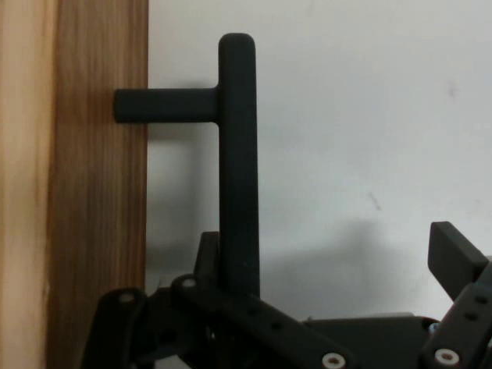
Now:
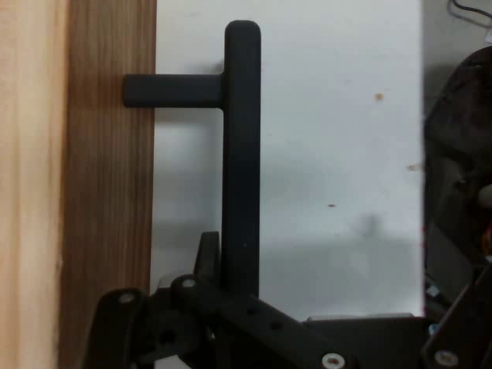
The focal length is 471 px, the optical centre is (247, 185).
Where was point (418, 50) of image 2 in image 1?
out of view
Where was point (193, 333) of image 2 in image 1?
moved
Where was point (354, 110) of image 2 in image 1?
out of view
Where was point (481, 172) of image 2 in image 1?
out of view
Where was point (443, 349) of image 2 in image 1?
on the gripper
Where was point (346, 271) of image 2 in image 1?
out of view
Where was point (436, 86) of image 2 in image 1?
out of view
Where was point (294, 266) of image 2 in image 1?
out of view
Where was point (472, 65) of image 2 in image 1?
out of view
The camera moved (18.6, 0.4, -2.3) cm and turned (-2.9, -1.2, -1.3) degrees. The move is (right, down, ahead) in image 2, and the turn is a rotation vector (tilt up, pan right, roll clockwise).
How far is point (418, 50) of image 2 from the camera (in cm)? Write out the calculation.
In image 1: out of view, so can't triangulate
Depth by eye ~ 24.9 cm
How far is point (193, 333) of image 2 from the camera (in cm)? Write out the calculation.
In image 1: it moved, so can't triangulate
Depth by eye ~ 12.5 cm
